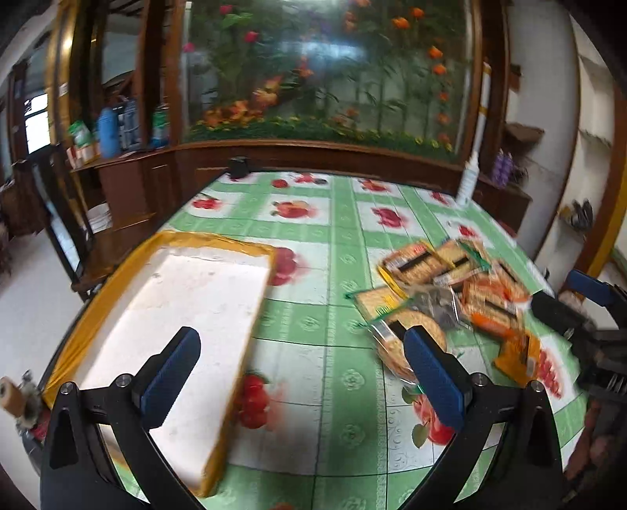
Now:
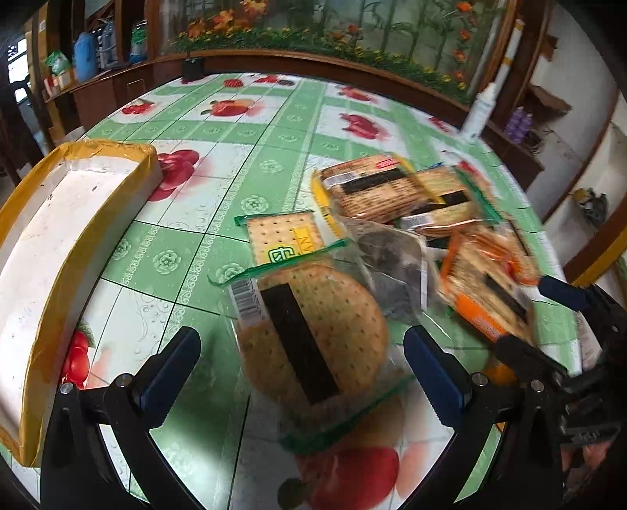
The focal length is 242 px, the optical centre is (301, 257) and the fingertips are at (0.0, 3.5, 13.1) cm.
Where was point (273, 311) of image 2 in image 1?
[395, 332]
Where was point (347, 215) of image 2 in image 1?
[407, 284]
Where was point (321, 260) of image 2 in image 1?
[405, 308]
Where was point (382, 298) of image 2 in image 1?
[438, 320]
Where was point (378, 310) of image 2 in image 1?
[437, 325]
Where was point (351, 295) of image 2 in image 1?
[424, 320]
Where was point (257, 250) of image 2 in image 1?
[369, 309]
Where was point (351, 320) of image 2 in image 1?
[428, 330]
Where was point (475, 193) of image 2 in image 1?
[473, 255]
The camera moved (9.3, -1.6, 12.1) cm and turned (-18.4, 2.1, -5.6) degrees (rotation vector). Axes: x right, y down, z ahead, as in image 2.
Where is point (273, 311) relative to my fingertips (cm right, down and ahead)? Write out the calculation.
Match in image 1: (395, 332)
Lens distortion: too large to triangulate
Depth by eye ≈ 11.1 cm
Right of the camera = (x - centre x) × depth / focal length = (273 - 301) × 11.1 / 242 = -1.3 cm
Down from the camera = (y - centre y) × depth / focal length = (311 - 257) × 11.1 / 242 = 2.5 cm
Offset = (right, down, depth) - fingertips = (-1.3, 2.5, 11.1) - (0.0, 3.5, 13.1) = (-1.3, -1.0, -2.0) cm
Would closing now pinch that exact spot? maybe
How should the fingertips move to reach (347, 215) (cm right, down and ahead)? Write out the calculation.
Match in image 1: (407, 284)
Lens distortion: too large to triangulate
Depth by eye ≈ 17.8 cm
Right of the camera = (x - centre x) × depth / focal length = (347 - 301) × 17.8 / 242 = 3.4 cm
Down from the camera = (y - centre y) × depth / focal length = (215 - 257) × 17.8 / 242 = -3.1 cm
Offset = (right, down, depth) - fingertips = (3.4, -3.1, 17.8) - (0.0, 3.5, 13.1) = (3.4, -6.6, 4.7) cm
Would closing now pinch that exact spot? no
